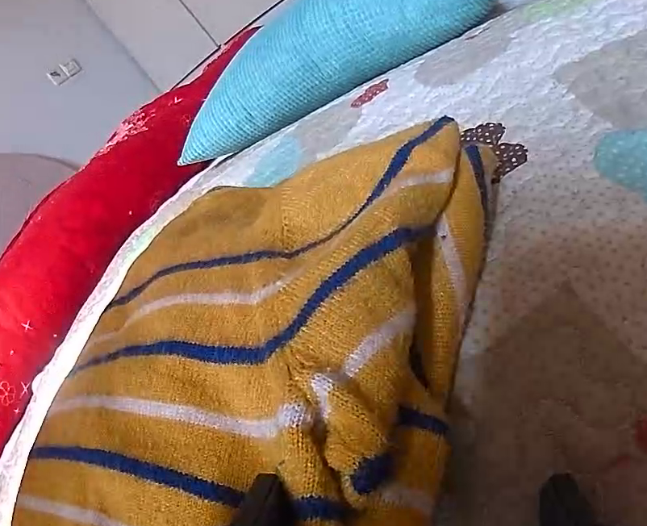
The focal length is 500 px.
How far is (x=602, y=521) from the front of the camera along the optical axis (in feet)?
0.27

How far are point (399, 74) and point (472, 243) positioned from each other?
30.3 centimetres

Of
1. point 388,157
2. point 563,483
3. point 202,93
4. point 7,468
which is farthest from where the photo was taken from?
point 202,93

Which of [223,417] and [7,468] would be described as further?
[7,468]

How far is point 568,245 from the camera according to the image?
15.2 centimetres

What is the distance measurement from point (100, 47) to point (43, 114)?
0.56 metres

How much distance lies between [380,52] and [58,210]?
0.56 m

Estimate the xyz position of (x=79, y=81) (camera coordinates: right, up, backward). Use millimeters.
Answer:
(-1132, 861, -1973)

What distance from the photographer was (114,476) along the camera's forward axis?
0.424 feet

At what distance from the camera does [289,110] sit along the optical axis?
1.836 ft

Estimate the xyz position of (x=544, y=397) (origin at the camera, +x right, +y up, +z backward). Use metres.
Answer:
(0.057, -0.034, -0.117)

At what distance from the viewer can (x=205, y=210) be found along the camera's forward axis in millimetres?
294

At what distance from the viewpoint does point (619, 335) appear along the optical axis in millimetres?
114

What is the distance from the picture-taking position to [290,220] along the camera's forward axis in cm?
18.3

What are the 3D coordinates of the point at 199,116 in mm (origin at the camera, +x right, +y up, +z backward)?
(-164, 192, -613)

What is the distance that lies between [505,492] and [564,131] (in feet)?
0.57

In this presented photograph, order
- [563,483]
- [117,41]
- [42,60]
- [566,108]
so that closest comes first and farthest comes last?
[563,483] < [566,108] < [42,60] < [117,41]

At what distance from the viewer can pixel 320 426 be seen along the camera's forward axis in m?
0.11

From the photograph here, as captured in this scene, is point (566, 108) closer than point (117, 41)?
Yes

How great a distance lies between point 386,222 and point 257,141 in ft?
1.60

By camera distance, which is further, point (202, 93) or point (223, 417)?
point (202, 93)

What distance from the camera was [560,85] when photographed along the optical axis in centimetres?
24.0

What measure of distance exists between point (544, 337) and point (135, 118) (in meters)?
1.02
